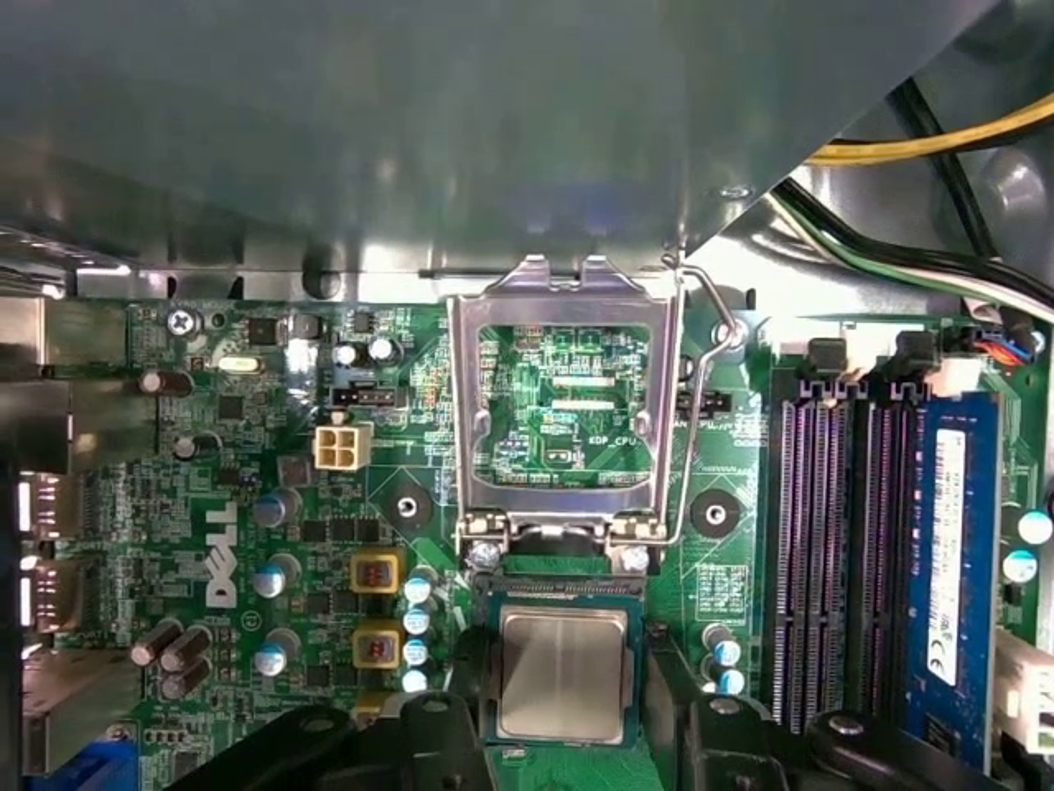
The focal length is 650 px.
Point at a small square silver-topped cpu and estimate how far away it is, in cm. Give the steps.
Pixel: (565, 658)
Edge pixels: (501, 671), (631, 677)
Apparent span = √((631 − 501)² + (677 − 671)²) = 130 px
Real span ≈ 3.0 cm
Depth = focal length × real span ÷ apparent span = 650 × 3.0 ÷ 130 = 15.0 cm
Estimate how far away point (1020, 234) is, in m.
0.164
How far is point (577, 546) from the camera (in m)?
0.156
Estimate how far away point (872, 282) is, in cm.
16.3
